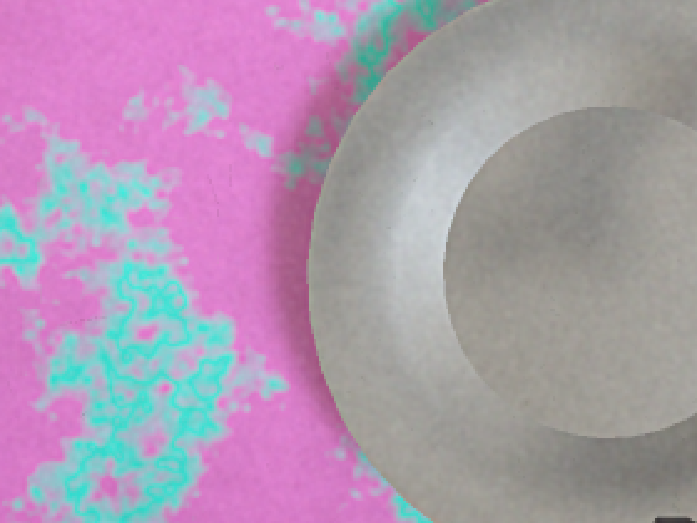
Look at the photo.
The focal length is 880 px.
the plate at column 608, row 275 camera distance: 14.6 inches
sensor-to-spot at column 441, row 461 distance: 15.3 inches
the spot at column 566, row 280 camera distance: 14.8 inches
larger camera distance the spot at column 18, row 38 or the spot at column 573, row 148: the spot at column 18, row 38
